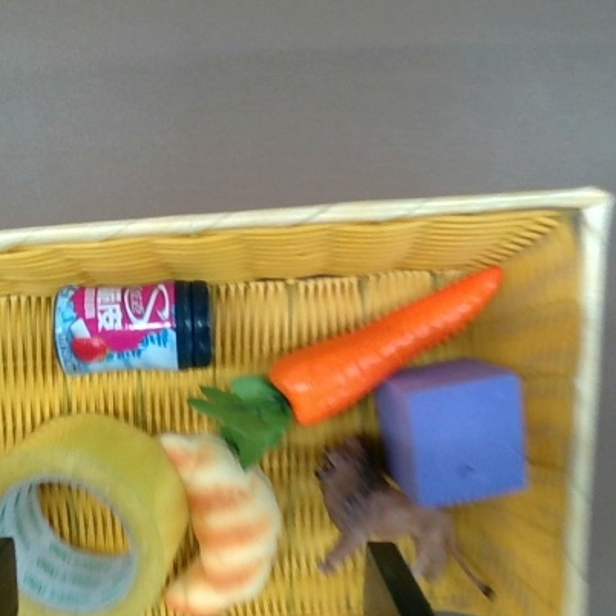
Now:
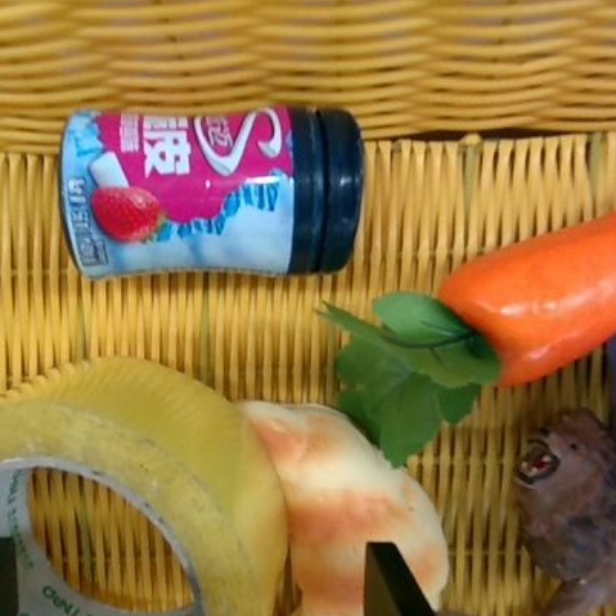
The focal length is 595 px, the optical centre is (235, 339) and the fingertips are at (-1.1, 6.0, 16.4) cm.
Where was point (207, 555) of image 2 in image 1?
[136, 524]
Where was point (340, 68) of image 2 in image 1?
[203, 262]
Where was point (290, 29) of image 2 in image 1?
[172, 251]
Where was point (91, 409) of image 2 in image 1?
[74, 452]
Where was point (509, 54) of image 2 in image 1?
[293, 253]
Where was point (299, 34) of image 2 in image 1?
[177, 252]
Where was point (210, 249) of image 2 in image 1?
[135, 363]
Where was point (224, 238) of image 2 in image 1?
[142, 359]
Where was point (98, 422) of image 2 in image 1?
[79, 459]
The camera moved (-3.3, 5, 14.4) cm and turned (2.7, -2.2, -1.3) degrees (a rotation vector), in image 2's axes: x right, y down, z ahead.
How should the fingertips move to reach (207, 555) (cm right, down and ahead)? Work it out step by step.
Same point in image 1: (136, 524)
Lens distortion: small
With the camera's turn undone = (136, 524) rotated by (-2.7, 2.2, 1.3) degrees = (153, 552)
Shift in x = 153 - 207 = -54 px
Pixels from centre = 153 - 235 = -82 px
Depth = (focal length * move right - pixels from centre * move ahead) / shift = (595 * (-3.3) - (-82) * 14.4) / (-54) = (-1963.5 - (-1180.8)) / (-54) = -782.7 / (-54) = 14.5 cm
Right of the camera = (x - centre x) * depth / focal length = (207 - 235) * 14.5 / 595 = -0.7 cm
Down from the camera = (y - centre y) * depth / focal length = (555 - 339) * 14.5 / 595 = 5.3 cm
From the fingertips = (right, down, depth) - fingertips = (-0.7, 5.3, 14.5) - (-1.1, 6.0, 16.4) = (0.4, -0.7, -1.9) cm
If I closed now, would that point be between the fingertips? yes
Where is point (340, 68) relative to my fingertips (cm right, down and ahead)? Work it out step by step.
Same point in image 1: (203, 262)
Lens distortion: small
With the camera's turn undone = (203, 262) rotated by (-2.7, 2.2, 1.3) degrees = (227, 290)
Shift in y = 290 - 68 = 222 px
Pixels from centre = 290 - 339 = -49 px
Depth = (focal length * move down - pixels from centre * move ahead) / shift = (595 * 5 - (-49) * 14.4) / 222 = (2975 - (-705.6)) / 222 = 3680.6 / 222 = 16.6 cm
Right of the camera = (x - centre x) * depth / focal length = (340 - 235) * 16.6 / 595 = 2.9 cm
Down from the camera = (y - centre y) * depth / focal length = (68 - 339) * 16.6 / 595 = -7.6 cm
From the fingertips = (right, down, depth) - fingertips = (2.9, -7.6, 16.6) - (-1.1, 6.0, 16.4) = (4.0, -13.6, 0.2) cm
If I closed now, would that point be between the fingertips? no
